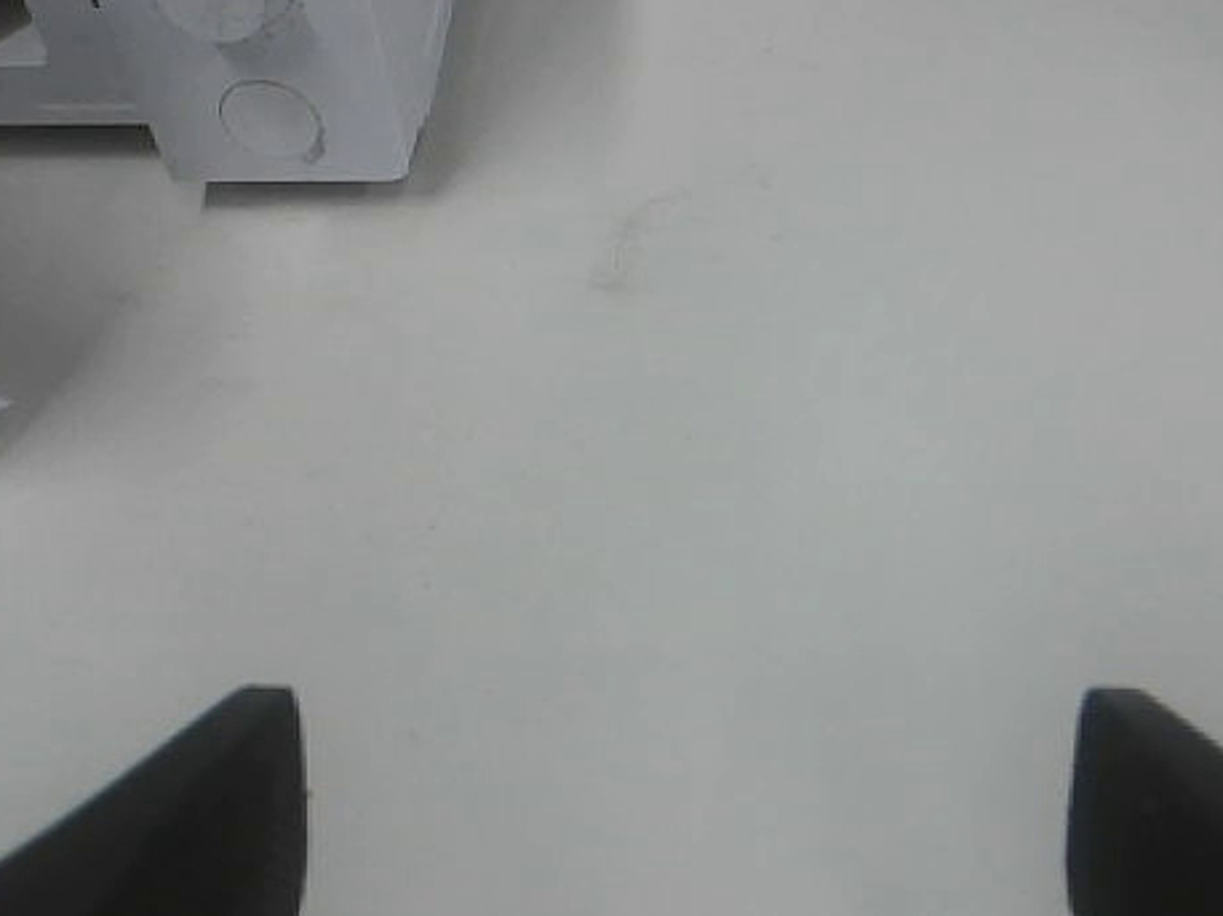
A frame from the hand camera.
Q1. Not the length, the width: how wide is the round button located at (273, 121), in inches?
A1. Looks like 1.4 in.

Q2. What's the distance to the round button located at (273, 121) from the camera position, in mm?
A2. About 494 mm.

